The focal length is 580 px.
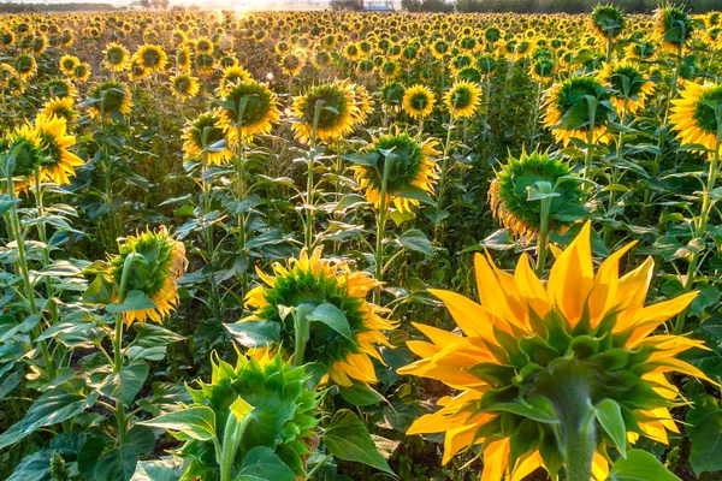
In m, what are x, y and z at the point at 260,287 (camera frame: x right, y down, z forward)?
(-0.18, 0.08, 1.02)

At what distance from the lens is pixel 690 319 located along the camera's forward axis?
8.32 ft

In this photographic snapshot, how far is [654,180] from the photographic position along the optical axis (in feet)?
9.52

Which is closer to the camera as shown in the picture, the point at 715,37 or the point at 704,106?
the point at 704,106

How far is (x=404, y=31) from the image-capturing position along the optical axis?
1348 centimetres

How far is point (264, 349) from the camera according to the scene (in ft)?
3.37

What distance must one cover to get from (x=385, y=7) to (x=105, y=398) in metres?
47.5

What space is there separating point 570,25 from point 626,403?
1264cm

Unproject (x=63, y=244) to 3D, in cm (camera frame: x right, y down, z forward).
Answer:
(-172, 2, 337)

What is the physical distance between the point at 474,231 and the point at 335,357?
110 inches

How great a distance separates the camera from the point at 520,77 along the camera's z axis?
631 centimetres

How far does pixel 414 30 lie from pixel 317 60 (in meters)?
5.57

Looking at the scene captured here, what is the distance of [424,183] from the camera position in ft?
6.18

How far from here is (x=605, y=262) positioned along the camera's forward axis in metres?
0.56

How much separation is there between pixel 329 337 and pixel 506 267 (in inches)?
73.8

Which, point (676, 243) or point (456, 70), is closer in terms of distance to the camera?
point (676, 243)

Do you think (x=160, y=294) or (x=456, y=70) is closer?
(x=160, y=294)

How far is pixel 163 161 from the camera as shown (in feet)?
15.0

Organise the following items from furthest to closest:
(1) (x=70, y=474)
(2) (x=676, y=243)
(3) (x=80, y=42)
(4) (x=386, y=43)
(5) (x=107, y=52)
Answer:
(3) (x=80, y=42) > (4) (x=386, y=43) > (5) (x=107, y=52) > (2) (x=676, y=243) > (1) (x=70, y=474)

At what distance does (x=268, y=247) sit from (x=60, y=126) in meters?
0.91

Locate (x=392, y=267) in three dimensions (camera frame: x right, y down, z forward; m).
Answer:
(0.16, 0.13, 2.90)

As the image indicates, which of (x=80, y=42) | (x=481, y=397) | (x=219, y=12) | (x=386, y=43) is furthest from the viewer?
(x=219, y=12)

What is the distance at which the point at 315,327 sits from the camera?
101 centimetres
